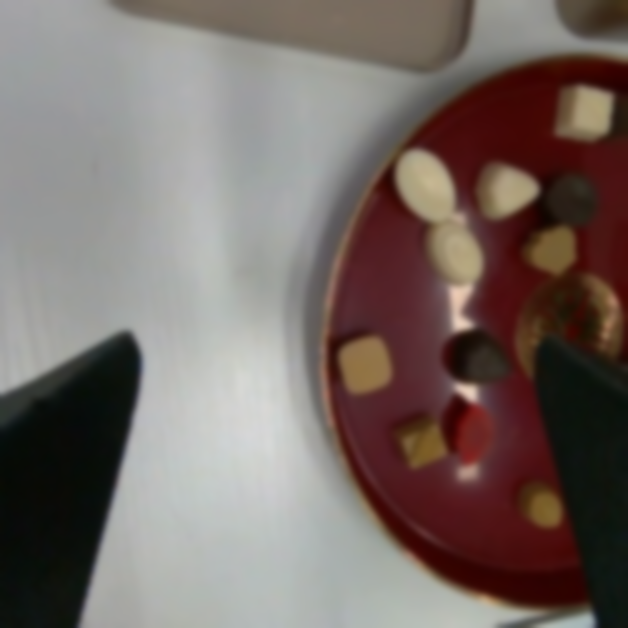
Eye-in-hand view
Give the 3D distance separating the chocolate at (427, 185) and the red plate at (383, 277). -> Somewhere around 5.2 centimetres.
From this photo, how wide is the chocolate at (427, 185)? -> Close to 2.8 centimetres.
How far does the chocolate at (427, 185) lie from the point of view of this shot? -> Looks like 32.3 centimetres.
